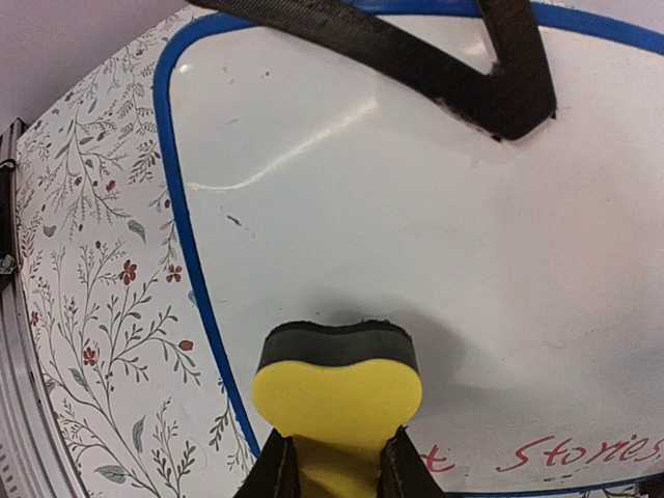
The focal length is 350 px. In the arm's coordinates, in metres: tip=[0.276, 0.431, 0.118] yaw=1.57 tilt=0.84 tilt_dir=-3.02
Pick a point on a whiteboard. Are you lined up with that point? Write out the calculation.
Whiteboard: at (335, 199)
Spot straight below the gripper: (338, 428)
Offset right in the picture ≈ 0.005 m
Offset up in the picture ≈ 0.057 m
Picture right, in the arm's axes = (cos(yaw), sin(yaw)) = (cos(1.57), sin(1.57)) = (0.001, 1.000)
Picture up, in the arm's axes = (-sin(yaw), cos(yaw)) = (-1.000, 0.001)
Move = offset right × picture right + offset up × picture up = 0.005 × (0.001, 1.000) + 0.057 × (-1.000, 0.001) = (-0.057, 0.005) m
Goal = tip + move = (0.276, 0.431) + (-0.057, 0.005) = (0.219, 0.436) m
Length of the move = √((-0.057)² + 0.005²) = 0.057 m
Lined up (within 0.02 m)? 0.057 ≥ 0.02, so no
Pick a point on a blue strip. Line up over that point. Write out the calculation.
Blue strip: at (577, 21)
Spot straight below the gripper: (338, 428)
Offset right in the picture ≈ 0.065 m
Offset up in the picture ≈ 0.079 m
Picture right, in the arm's axes = (cos(yaw), sin(yaw)) = (cos(1.57), sin(1.57)) = (0.001, 1.000)
Picture up, in the arm's axes = (-sin(yaw), cos(yaw)) = (-1.000, 0.001)
Move = offset right × picture right + offset up × picture up = 0.065 × (0.001, 1.000) + 0.079 × (-1.000, 0.001) = (-0.079, 0.065) m
Goal = tip + move = (0.276, 0.431) + (-0.079, 0.065) = (0.197, 0.496) m
Length of the move = √((-0.079)² + 0.065²) = 0.102 m
Lined up before the move (within 0.02 m)? 0.102 ≥ 0.02, so no
